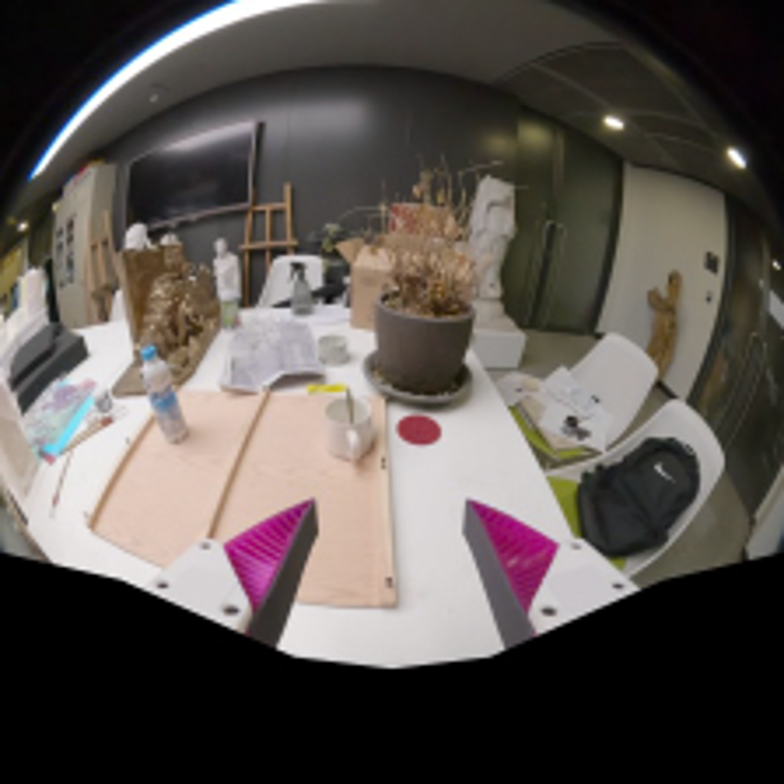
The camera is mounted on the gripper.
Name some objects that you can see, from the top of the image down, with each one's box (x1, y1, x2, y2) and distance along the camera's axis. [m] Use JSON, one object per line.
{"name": "potted dried plant", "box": [374, 168, 476, 396], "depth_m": 0.592}
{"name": "white statue", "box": [469, 175, 518, 322], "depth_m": 1.997}
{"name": "white statue", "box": [214, 238, 242, 329], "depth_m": 2.159}
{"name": "brown sculpture", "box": [112, 245, 220, 396], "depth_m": 0.721}
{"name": "cardboard box", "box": [350, 245, 392, 329], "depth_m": 0.915}
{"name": "white chair", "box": [256, 256, 322, 308], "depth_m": 1.875}
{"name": "white chair", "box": [570, 332, 658, 444], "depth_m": 1.114}
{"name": "plastic water bottle", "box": [140, 346, 189, 444], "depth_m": 0.487}
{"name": "wooden board", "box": [91, 392, 396, 606], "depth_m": 0.512}
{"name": "white mug", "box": [326, 399, 374, 462], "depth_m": 0.501}
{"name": "red round coaster", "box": [399, 416, 441, 444], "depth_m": 0.616}

